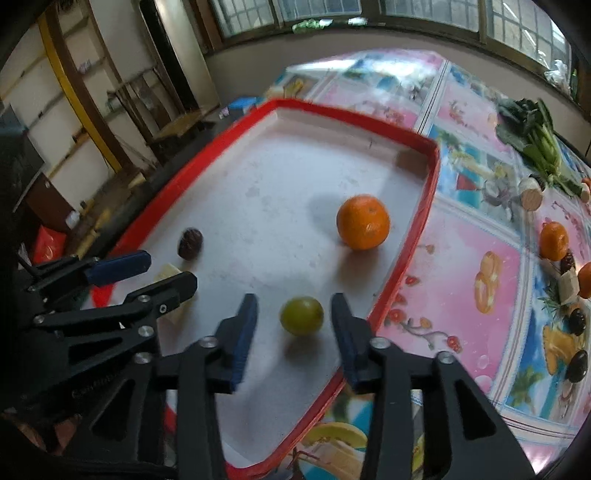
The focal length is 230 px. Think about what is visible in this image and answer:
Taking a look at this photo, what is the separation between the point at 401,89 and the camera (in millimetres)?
232

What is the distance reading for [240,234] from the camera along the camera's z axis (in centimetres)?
17.0

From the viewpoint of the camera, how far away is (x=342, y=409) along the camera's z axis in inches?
3.88

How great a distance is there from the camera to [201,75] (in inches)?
49.19

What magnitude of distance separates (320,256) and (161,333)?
0.423ft

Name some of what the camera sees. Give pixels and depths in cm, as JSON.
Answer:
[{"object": "table", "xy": [472, 236], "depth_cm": 13.6}]

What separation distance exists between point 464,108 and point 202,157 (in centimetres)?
35.6

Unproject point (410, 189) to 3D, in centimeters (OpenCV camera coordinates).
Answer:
(9.7, -4.4, 16.7)

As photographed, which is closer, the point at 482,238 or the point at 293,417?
the point at 293,417

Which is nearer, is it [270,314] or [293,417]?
[293,417]

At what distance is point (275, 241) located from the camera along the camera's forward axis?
16.2 cm

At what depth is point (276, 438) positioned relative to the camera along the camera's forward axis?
92mm

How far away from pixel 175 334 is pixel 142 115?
5.374 ft

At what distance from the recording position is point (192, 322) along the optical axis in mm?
139

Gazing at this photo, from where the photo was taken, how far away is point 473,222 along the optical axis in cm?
14.2

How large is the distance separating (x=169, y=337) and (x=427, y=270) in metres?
0.18

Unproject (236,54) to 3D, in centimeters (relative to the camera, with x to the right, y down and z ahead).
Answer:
(-39.9, -133.2, 115.0)

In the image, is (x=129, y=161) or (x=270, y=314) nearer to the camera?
(x=270, y=314)
